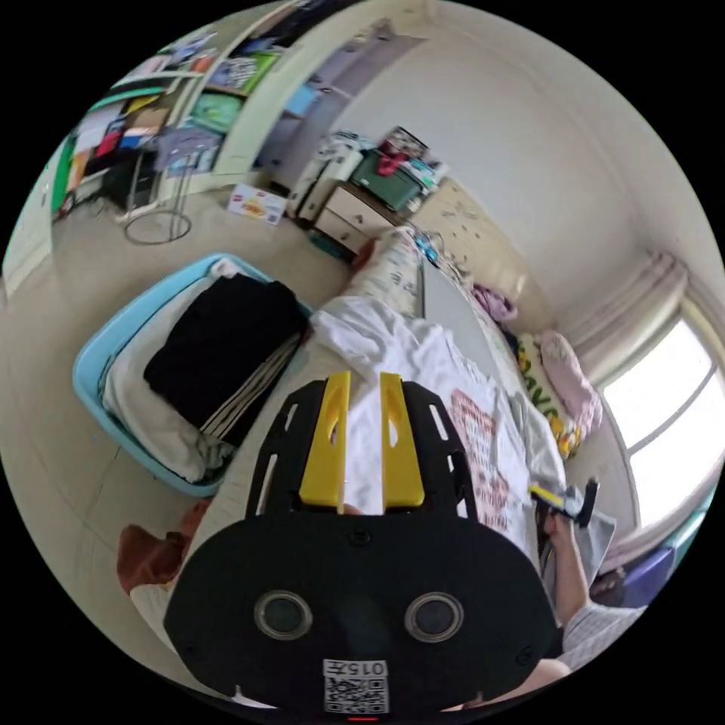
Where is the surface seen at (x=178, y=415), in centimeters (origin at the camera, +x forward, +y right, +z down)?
(33.9, -39.6, 10.1)

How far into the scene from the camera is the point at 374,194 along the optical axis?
148.9 centimetres

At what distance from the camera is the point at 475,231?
5.659 ft

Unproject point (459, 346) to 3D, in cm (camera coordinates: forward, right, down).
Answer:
(69.4, 33.2, -7.6)

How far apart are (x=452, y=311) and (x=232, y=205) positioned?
1.724 m

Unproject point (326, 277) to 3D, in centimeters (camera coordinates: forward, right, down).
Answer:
(145.8, -27.9, -66.5)

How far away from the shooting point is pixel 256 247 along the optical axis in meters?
1.166

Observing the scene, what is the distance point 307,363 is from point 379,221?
5.219 ft

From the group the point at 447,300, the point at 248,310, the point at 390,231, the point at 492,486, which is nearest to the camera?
the point at 492,486

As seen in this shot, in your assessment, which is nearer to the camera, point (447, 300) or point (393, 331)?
point (393, 331)

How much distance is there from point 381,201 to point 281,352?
181.0 centimetres

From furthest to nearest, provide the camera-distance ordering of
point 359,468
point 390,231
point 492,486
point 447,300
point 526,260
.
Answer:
point 526,260
point 390,231
point 447,300
point 492,486
point 359,468

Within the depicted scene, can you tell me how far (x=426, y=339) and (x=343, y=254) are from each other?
147.7cm

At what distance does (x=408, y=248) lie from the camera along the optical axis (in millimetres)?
1208

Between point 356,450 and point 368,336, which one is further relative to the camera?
point 368,336

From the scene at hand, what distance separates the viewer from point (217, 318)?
0.437 metres

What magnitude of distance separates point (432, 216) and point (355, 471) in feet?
7.550

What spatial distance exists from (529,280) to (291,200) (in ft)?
8.580

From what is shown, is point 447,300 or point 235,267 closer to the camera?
point 235,267

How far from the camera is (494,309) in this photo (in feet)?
6.175

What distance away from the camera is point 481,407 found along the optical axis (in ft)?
1.776

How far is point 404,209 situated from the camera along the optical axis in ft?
5.300

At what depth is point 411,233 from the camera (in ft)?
4.968
